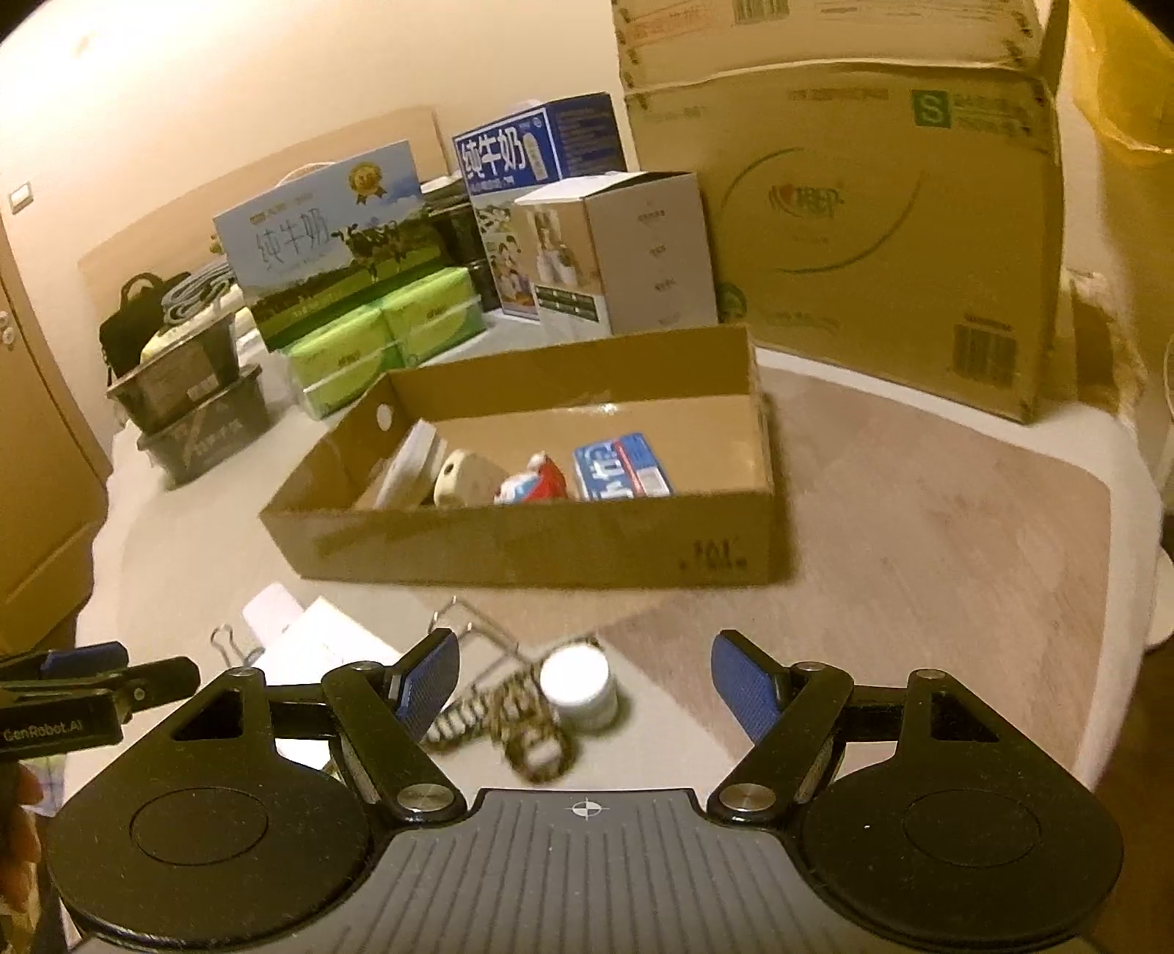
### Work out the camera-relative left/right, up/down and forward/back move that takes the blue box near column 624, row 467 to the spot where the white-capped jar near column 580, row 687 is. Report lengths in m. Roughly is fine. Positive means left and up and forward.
(0.03, -0.10, -0.11)

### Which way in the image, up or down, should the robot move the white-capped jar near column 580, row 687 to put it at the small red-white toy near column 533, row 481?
up

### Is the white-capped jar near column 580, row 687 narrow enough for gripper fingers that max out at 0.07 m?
Yes.

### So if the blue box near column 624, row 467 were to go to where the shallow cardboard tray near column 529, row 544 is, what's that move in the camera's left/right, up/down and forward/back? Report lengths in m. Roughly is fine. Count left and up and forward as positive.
(0.05, -0.04, -0.05)

